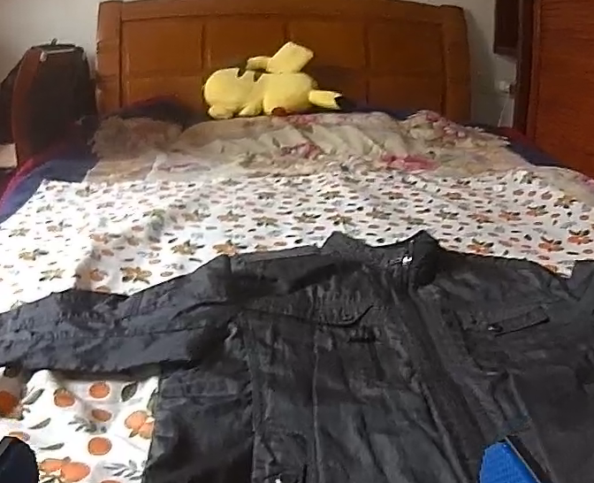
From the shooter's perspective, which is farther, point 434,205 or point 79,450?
point 434,205

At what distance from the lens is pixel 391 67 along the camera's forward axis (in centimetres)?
209.4

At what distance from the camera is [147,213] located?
38.36 inches

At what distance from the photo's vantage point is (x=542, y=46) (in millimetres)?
1707

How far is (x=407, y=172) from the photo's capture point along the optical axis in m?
1.385

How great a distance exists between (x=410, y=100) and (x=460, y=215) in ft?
3.942

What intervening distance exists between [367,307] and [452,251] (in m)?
0.238

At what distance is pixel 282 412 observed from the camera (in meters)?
0.445

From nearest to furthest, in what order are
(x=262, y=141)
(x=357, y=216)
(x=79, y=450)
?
(x=79, y=450)
(x=357, y=216)
(x=262, y=141)

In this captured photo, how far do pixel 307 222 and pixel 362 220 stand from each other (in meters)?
0.103

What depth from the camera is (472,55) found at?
2208 mm

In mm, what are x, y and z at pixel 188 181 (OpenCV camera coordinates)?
(-258, -145, 1283)

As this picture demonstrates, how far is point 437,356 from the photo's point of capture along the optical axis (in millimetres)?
545

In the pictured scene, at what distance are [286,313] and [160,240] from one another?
1.153 ft

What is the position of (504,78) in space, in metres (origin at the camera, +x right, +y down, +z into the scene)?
(0.933, -0.743, 2.249)

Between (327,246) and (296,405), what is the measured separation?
0.384m

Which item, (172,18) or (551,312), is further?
(172,18)

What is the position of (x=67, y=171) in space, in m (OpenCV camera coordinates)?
(-0.595, -0.193, 1.326)

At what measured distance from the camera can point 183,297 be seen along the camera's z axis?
610 millimetres

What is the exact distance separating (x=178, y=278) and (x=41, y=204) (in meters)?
0.655

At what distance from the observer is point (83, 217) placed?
1050mm

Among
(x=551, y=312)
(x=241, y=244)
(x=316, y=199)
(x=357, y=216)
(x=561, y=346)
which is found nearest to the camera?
(x=561, y=346)
